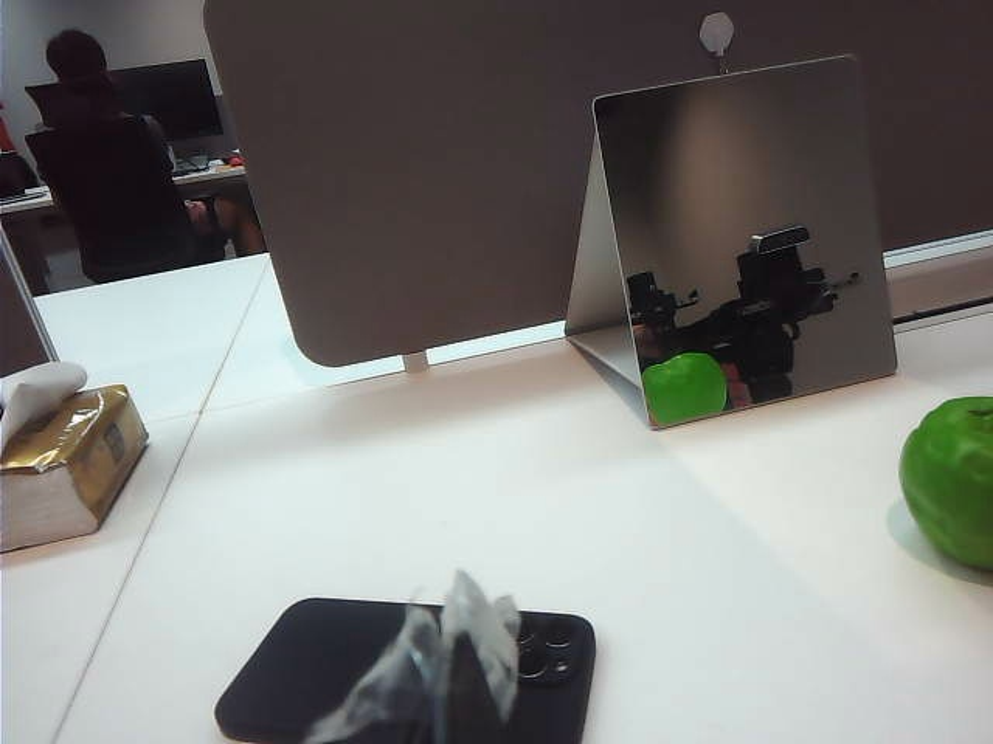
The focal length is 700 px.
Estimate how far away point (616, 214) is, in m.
0.484
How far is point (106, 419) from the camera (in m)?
0.534
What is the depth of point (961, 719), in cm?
26.5
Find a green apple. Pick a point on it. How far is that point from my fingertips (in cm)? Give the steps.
Where the fingertips would meet: pixel (440, 655), depth ≈ 9.5 cm
Green apple: pixel (950, 479), depth ≈ 31.6 cm
Forward = object depth − fingertip depth = 31.6 − 9.5 = 22.1 cm
Right of the fingertips ≈ 20.6 cm
Down from the fingertips ≈ 0.9 cm
Distance = √(forward² + right² + down²) = √(22.1² + 20.6² + 0.9²) = 30.2 cm
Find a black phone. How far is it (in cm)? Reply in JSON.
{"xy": [317, 659], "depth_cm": 33.1}
